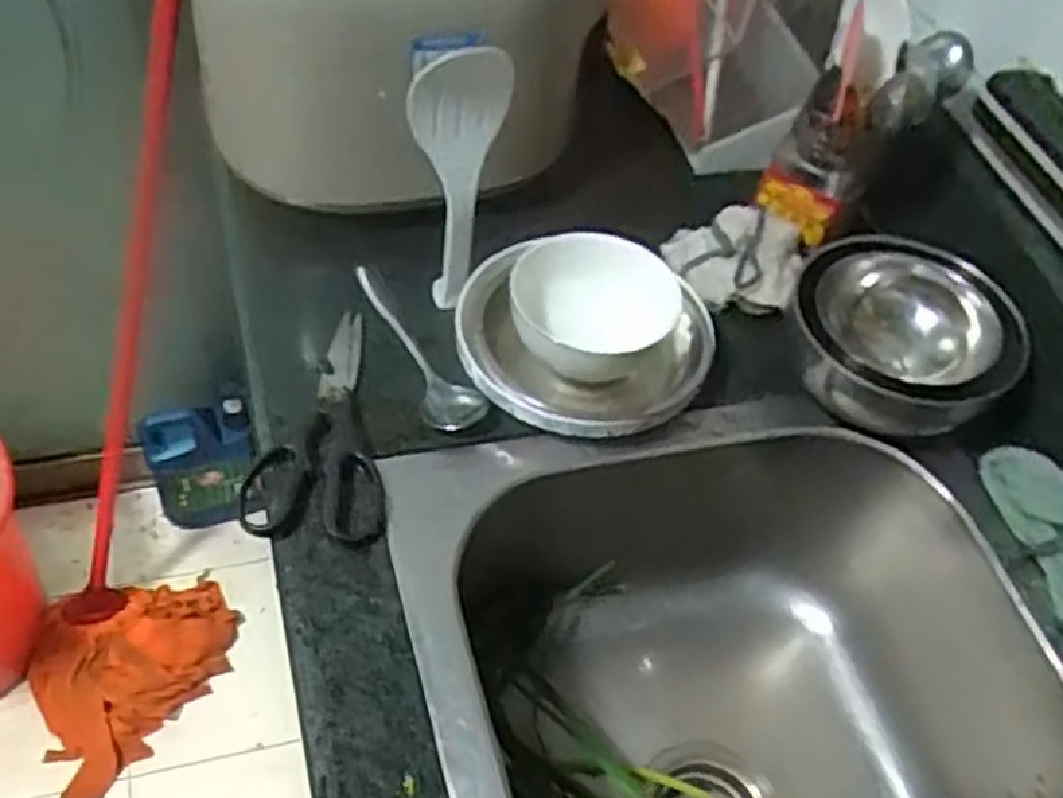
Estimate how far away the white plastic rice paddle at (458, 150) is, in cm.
65.0
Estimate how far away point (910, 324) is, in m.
0.632
